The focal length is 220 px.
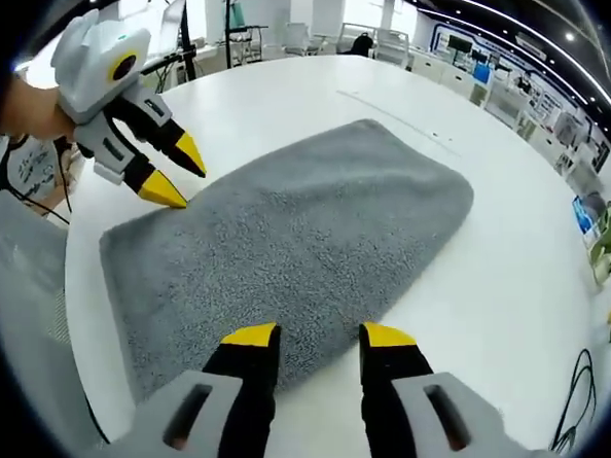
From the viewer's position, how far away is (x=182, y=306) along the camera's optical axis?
0.129m

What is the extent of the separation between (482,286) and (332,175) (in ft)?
0.607

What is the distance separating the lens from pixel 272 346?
3.38 inches

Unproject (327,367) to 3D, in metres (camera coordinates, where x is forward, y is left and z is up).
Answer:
(0.121, -0.014, -0.090)

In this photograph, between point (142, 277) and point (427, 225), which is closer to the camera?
point (142, 277)

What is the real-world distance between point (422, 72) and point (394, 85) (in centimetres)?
224.3

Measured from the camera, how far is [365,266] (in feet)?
0.493

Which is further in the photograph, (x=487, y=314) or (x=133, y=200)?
(x=133, y=200)

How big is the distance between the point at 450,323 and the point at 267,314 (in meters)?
0.141

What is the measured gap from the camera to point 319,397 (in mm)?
108

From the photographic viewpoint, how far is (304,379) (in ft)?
0.363

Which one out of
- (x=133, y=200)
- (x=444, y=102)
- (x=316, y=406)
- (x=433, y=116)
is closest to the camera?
(x=316, y=406)

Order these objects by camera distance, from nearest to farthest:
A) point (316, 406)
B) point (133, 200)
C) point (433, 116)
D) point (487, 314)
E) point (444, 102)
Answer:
point (316, 406) < point (487, 314) < point (133, 200) < point (433, 116) < point (444, 102)

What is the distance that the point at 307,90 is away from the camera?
15.75 inches

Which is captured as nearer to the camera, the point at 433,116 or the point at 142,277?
the point at 142,277

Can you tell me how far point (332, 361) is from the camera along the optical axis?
0.394ft

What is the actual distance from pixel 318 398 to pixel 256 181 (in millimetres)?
186

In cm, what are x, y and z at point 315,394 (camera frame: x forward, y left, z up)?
(11.0, -0.5, -10.6)

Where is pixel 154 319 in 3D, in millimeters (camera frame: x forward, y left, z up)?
(122, 111, -66)

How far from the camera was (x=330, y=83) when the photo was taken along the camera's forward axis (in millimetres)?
440

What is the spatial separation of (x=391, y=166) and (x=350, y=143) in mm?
57

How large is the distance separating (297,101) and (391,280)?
35.5cm

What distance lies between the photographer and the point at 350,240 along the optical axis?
6.41 inches
